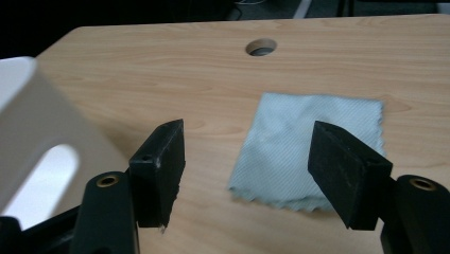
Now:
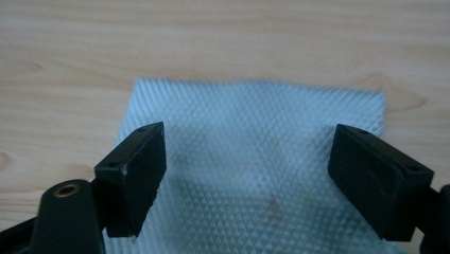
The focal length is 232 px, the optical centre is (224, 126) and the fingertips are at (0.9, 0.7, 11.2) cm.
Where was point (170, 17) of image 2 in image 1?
[274, 66]
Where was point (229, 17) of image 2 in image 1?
[306, 66]
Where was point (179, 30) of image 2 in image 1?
[279, 72]
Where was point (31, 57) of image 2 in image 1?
[206, 84]
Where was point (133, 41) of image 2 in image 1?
[255, 77]
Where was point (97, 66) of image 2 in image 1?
[238, 88]
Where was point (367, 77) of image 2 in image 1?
[380, 96]
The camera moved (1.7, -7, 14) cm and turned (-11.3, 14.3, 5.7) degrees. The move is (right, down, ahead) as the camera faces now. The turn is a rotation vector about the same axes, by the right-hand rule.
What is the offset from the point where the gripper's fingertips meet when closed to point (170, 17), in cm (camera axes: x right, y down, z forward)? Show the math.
In image 1: (274, 66)
Lens distortion: small
With the camera's turn undone = (274, 66) rotated by (11.3, -14.3, -5.7) degrees = (208, 13)
Disparity in x = 208 − 170 = 38 px
Pixels from centre = 208 − 224 = -16 px
Depth = (focal length × move right − pixels from centre × move ahead) ÷ disparity = (232 × 1.7 − (-16) × 14) ÷ 38 = (394.4 − (-224)) ÷ 38 = 618.4 ÷ 38 = 16.3 cm
Right of the camera ≈ -3.9 cm
Down from the camera ≈ -7.8 cm
From the fingertips = (right, down, depth) − fingertips = (-3.9, -7.8, 16.3) − (0.9, 0.7, 11.2) = (-4.8, -8.5, 5.1) cm
Would closing now pinch that exact spot? no
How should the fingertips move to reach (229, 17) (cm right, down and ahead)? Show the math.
In image 1: (306, 66)
Lens distortion: small
With the camera's turn undone = (306, 66) rotated by (11.3, -14.3, -5.7) degrees = (240, 13)
Disparity in x = 240 − 229 = 11 px
Pixels from centre = 240 − 224 = 16 px
Depth = (focal length × move right − pixels from centre × move ahead) ÷ disparity = (232 × 1.7 − 16 × 14) ÷ 11 = (394.4 − 224) ÷ 11 = 170.4 ÷ 11 = 15.5 cm
Right of the camera = (x − centre x) × depth ÷ focal length = (229 − 224) × 15.5 ÷ 232 = 0.3 cm
Down from the camera = (y − centre y) × depth ÷ focal length = (17 − 126) × 15.5 ÷ 232 = -7.3 cm
From the fingertips = (right, down, depth) − fingertips = (0.3, -7.3, 15.5) − (0.9, 0.7, 11.2) = (-0.6, -8.0, 4.3) cm
Would closing now pinch that exact spot? no
